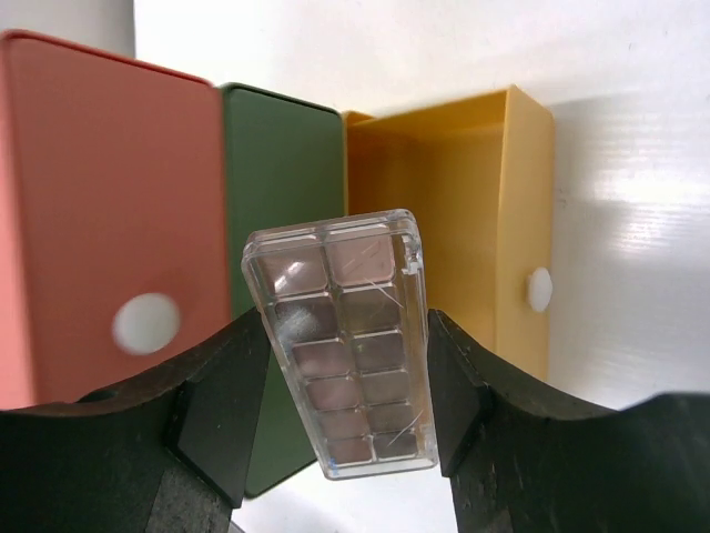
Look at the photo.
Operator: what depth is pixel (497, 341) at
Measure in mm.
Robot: 185 millimeters
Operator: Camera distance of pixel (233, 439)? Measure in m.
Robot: 0.105 meters
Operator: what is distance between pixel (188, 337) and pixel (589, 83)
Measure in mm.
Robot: 224 millimeters
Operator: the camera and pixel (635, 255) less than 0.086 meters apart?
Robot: Nope
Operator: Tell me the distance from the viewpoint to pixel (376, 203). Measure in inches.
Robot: 12.5 inches
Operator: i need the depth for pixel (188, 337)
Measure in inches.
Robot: 6.6 inches
